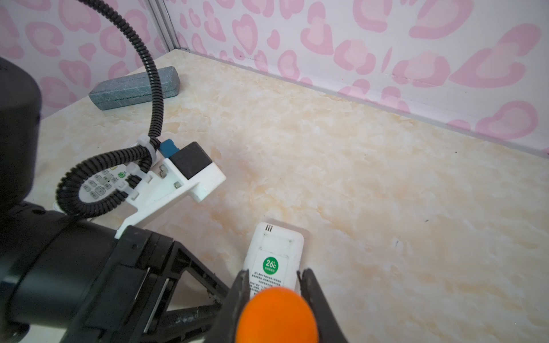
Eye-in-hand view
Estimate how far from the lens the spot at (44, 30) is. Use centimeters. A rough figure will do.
40 cm
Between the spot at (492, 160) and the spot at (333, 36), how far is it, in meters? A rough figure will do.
0.30 m
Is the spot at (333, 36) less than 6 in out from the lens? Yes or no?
no
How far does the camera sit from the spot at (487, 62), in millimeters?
261 mm
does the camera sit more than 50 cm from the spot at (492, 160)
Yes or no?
no
